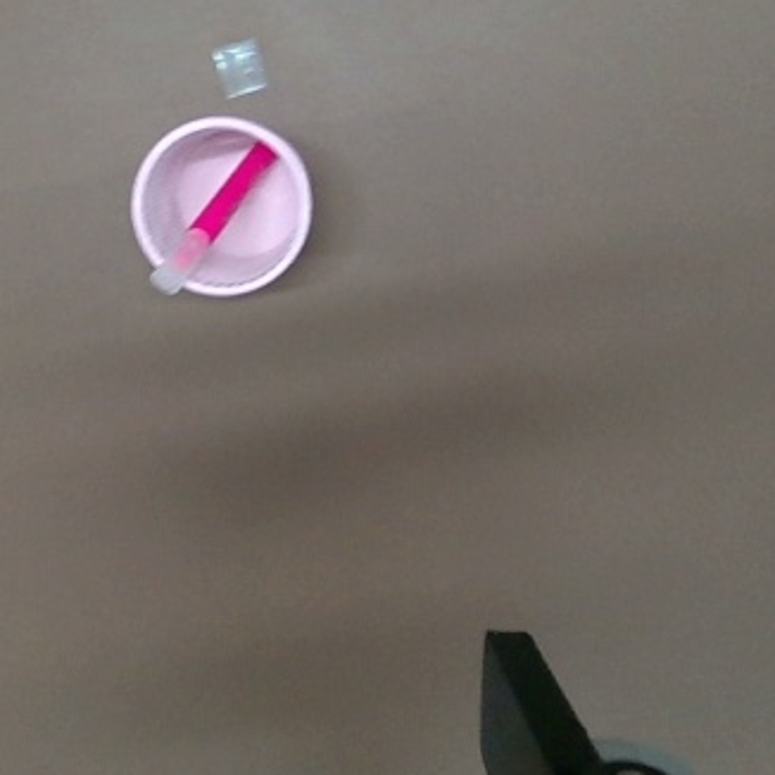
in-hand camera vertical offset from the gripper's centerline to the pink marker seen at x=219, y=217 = 7.9 centimetres up
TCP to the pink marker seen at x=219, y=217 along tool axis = 34.1 centimetres
